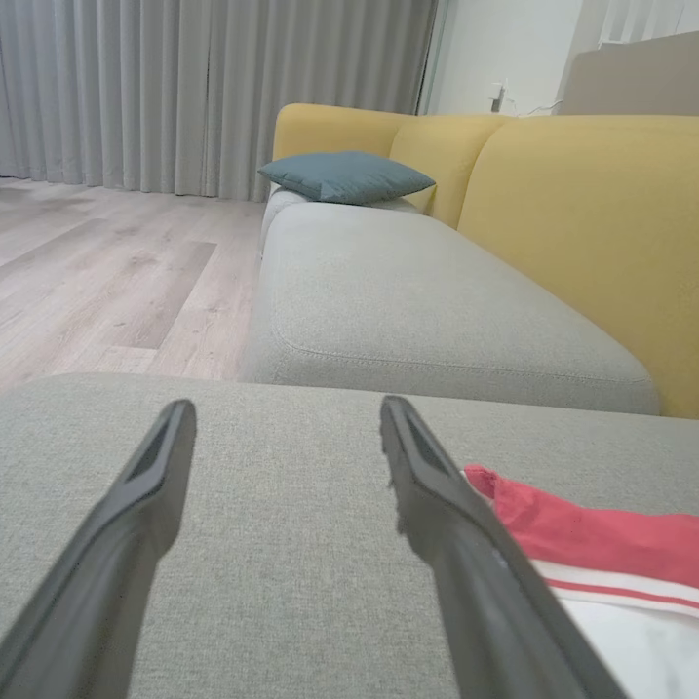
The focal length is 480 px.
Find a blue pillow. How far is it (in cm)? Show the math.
Position in the image: (351, 176)
Opposite edges: (267, 177), (429, 177)
Size in pixels = 429 - 267 = 162 px
True size ≈ 58.8 cm
Depth = focal length · true size / size in pixels = 480 · 58.8 / 162 = 174.2 cm
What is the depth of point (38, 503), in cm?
28.7
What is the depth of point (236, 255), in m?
2.21
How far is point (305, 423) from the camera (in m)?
0.39
